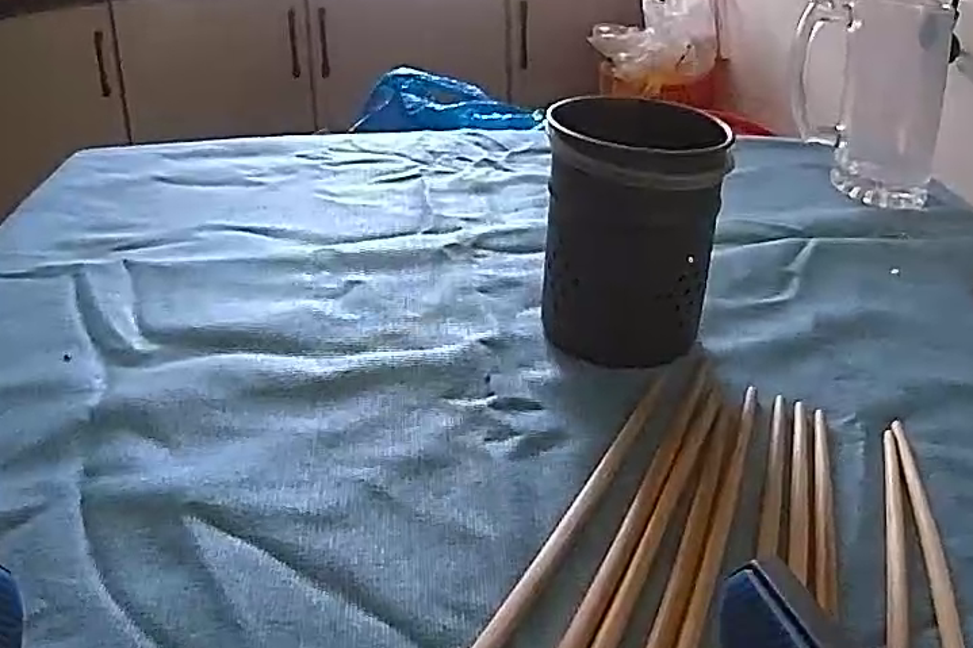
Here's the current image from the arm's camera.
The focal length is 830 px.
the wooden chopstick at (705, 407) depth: 12.6 in
